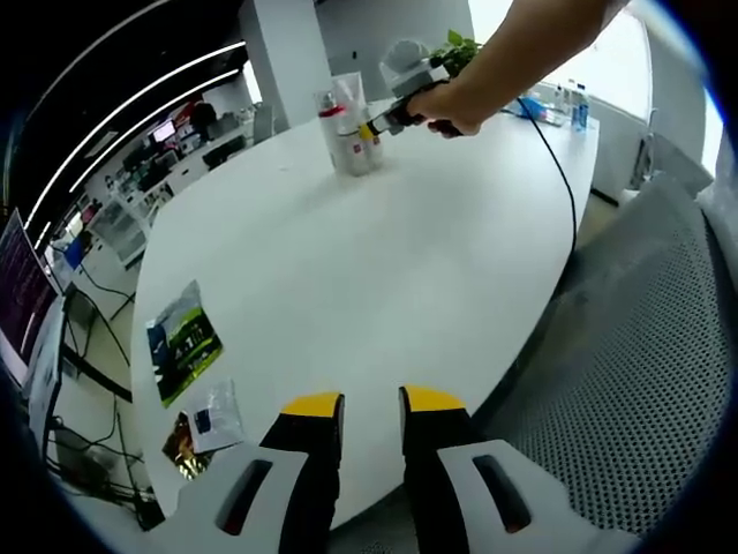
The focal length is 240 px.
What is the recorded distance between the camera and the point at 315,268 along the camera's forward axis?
10.41 inches

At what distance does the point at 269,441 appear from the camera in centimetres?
6.2

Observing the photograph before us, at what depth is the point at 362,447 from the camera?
0.14 metres

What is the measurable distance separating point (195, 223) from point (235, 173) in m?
0.28

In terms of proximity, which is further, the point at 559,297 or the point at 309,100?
the point at 309,100

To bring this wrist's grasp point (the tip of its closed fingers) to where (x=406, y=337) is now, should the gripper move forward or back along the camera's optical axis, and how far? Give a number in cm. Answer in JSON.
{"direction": "forward", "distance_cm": 6.7}

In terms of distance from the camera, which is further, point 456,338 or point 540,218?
point 540,218

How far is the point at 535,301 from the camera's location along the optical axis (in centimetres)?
18.6

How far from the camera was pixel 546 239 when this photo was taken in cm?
23.3

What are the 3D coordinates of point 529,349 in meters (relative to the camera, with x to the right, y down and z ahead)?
(0.125, 0.058, 0.160)

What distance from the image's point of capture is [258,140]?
5.594 ft

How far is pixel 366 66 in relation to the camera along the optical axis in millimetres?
2320

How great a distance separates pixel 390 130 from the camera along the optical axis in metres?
0.32

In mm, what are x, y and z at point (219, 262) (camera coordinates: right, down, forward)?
(-228, -21, 312)

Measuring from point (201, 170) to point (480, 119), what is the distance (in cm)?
232.8

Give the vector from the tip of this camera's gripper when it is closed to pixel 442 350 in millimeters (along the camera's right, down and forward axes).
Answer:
(56, 6, 54)

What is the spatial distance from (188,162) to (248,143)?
71.9 centimetres

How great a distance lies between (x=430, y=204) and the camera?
0.31 meters

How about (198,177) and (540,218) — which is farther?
(198,177)

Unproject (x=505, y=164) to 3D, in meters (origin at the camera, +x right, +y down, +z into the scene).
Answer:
(0.246, -0.208, 0.371)

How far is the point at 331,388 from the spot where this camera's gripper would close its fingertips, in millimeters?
66

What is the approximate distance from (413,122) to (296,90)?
2.79 metres

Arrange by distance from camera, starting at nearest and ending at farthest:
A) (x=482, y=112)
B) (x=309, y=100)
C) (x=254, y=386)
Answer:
1. (x=254, y=386)
2. (x=482, y=112)
3. (x=309, y=100)

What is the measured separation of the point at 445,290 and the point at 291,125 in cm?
293.2

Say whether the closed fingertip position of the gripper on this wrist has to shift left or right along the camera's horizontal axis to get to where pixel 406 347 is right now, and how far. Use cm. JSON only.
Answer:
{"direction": "right", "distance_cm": 2.9}

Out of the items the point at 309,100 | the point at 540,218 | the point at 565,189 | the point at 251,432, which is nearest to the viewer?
the point at 251,432

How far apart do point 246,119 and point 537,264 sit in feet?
14.79
